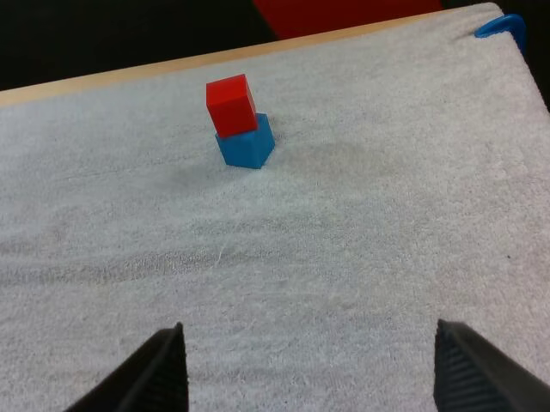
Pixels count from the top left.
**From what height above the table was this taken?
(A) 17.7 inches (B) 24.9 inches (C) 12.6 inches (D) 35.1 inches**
C

